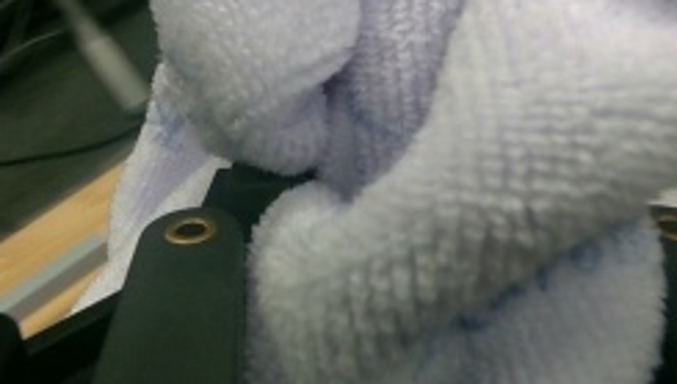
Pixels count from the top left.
Next, the distance between the point at 332,324 and the point at 4,145. I need it in m. 1.69 m
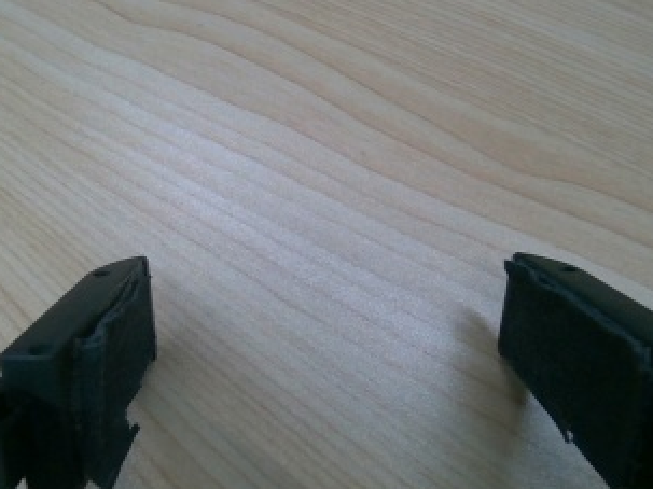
Next, the distance between the point at 386,175 and the point at 479,87. I need it in m. 0.05 m
